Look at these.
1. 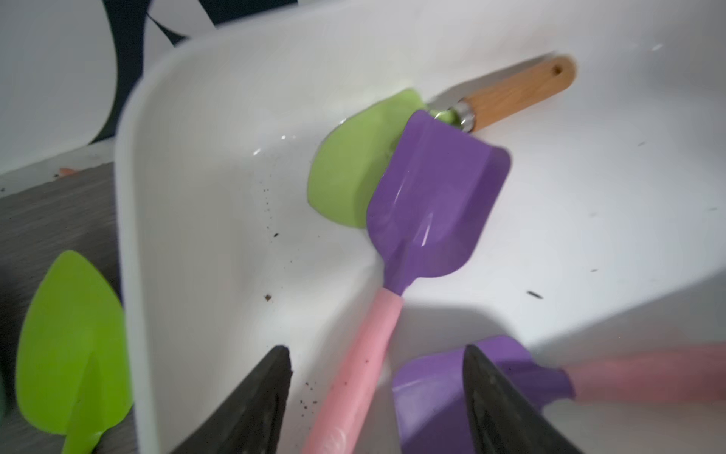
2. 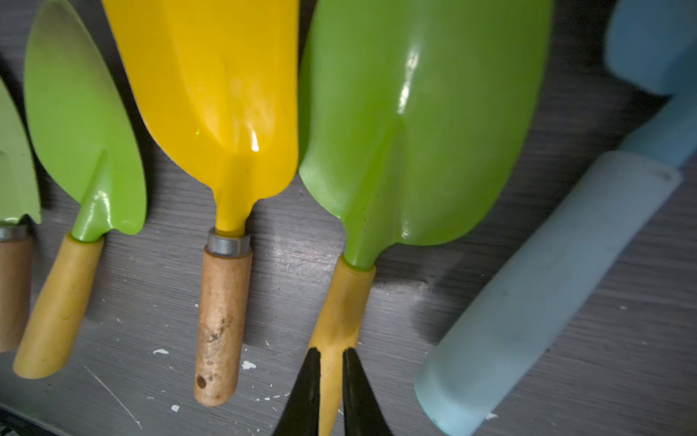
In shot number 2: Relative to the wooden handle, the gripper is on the right.
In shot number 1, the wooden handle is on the right.
